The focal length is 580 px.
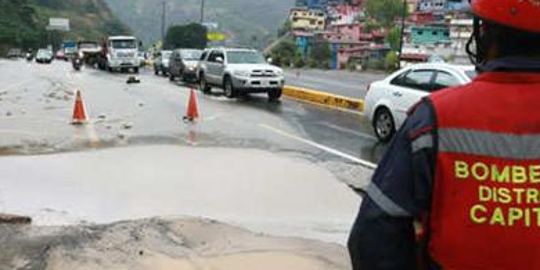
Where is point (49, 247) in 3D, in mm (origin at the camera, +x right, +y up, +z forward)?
(-1821, -924, 4691)

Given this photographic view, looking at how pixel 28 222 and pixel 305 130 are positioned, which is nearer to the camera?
pixel 28 222

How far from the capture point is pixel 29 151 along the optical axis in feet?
29.5

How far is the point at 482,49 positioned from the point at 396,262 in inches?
27.0

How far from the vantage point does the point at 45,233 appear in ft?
16.6

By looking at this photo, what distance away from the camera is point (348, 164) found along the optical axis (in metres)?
8.72

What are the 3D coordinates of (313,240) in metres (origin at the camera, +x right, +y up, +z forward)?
(0.41, -0.98, 5.38)

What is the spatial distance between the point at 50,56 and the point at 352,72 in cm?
2938

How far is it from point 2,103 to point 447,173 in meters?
16.0

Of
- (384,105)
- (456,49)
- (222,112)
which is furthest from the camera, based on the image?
(456,49)

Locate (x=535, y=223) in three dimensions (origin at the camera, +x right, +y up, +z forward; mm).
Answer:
(678, -227, 1489)

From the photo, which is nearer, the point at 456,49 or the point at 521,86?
the point at 521,86

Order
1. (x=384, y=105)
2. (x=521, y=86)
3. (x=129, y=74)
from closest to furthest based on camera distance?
1. (x=521, y=86)
2. (x=384, y=105)
3. (x=129, y=74)

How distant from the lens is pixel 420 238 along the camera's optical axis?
5.38 ft

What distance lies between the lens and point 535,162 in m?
1.49

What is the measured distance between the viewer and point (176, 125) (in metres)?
12.2

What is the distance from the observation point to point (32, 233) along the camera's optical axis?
5.07 metres

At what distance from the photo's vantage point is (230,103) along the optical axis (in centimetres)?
1753

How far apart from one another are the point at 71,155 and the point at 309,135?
15.6 ft

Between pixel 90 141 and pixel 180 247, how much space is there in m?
5.54

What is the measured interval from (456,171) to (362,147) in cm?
888

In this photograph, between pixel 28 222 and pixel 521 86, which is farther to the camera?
pixel 28 222

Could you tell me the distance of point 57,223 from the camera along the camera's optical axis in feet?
18.1
